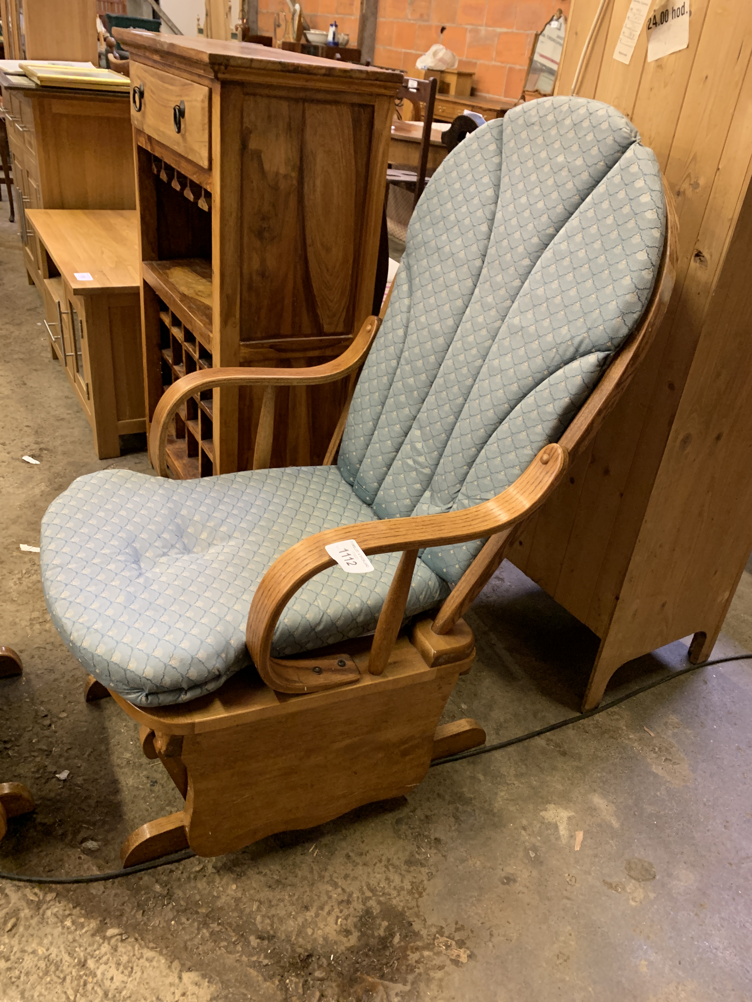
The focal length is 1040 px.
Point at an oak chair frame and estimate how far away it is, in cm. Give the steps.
Position in the image: (362, 677)
Edges: (131, 863), (668, 191)
Apparent size = √((668 - 131)² + (863 - 191)²) = 860 px
True size ≈ 114.8 cm
Distance = focal length · true size / apparent size = 1040 · 114.8 / 860 = 138.8 cm
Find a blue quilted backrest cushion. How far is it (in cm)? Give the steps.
Position in the image: (503, 310)
Edges: (399, 514), (608, 105)
Apparent size = √((608 - 399)² + (514 - 105)²) = 459 px
True size ≈ 64.6 cm
Distance = focal length · true size / apparent size = 1040 · 64.6 / 459 = 146.4 cm
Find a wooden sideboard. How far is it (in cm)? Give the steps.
Position in the image: (253, 231)
Edges: (247, 466), (256, 45)
Apparent size = √((256 - 247)² + (466 - 45)²) = 421 px
True size ≈ 69.5 cm
Distance = focal length · true size / apparent size = 1040 · 69.5 / 421 = 171.7 cm
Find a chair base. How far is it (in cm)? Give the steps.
Position in the image: (302, 748)
Edges: (121, 851), (473, 658)
Apparent size = √((473 - 121)² + (851 - 658)²) = 401 px
True size ≈ 54.8 cm
Distance = focal length · true size / apparent size = 1040 · 54.8 / 401 = 142.1 cm
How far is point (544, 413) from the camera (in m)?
1.376
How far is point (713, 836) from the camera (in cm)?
165.2
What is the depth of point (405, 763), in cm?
154.1
